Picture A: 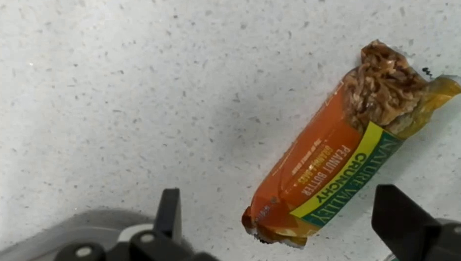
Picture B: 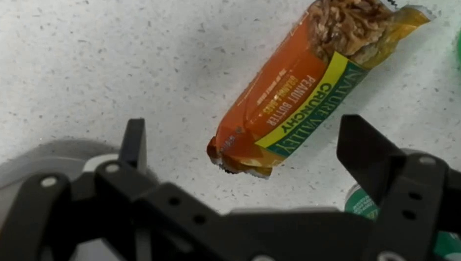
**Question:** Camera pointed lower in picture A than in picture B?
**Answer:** no

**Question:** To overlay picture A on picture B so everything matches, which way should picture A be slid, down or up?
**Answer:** up

